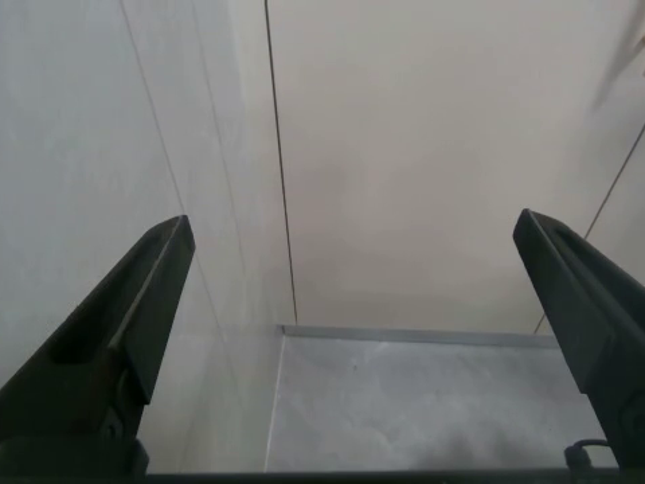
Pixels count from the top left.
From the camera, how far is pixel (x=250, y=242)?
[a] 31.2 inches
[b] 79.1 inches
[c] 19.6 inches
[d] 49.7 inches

c

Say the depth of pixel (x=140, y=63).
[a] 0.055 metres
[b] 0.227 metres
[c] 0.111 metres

b

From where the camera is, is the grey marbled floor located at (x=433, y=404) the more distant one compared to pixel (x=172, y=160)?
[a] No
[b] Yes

b

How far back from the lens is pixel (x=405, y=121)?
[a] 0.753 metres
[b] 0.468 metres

b

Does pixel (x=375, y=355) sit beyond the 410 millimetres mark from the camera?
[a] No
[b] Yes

b

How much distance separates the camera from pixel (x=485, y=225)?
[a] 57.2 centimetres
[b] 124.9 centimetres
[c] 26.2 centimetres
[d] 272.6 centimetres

a

